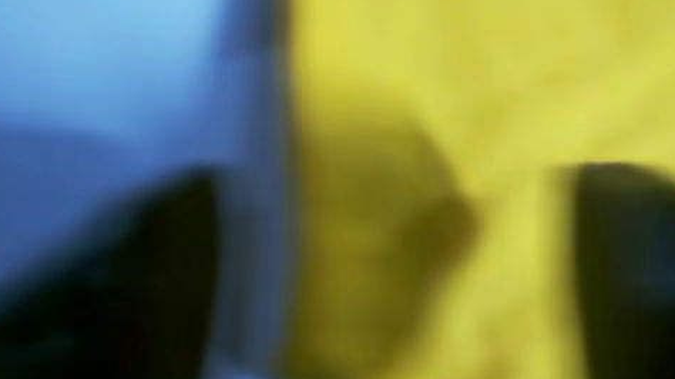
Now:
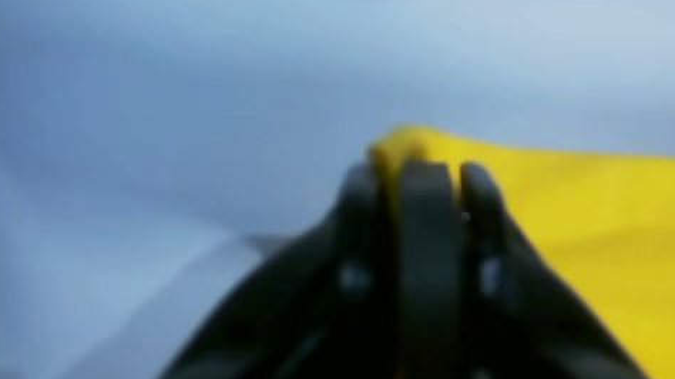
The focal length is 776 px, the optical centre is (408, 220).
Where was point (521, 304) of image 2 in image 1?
on the gripper
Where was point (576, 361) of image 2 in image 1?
on the gripper
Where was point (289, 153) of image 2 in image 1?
out of view
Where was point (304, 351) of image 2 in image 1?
on the gripper
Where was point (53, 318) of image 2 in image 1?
out of view
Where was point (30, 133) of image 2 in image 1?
out of view
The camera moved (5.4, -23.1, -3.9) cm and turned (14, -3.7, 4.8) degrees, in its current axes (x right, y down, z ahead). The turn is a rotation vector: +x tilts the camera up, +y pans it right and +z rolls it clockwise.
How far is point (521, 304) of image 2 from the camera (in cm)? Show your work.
Match in image 1: it moves with the camera, so can't triangulate
Estimated depth: about 8.7 cm
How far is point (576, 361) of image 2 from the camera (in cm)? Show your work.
Match in image 1: it moves with the camera, so can't triangulate
Estimated depth: about 7.8 cm
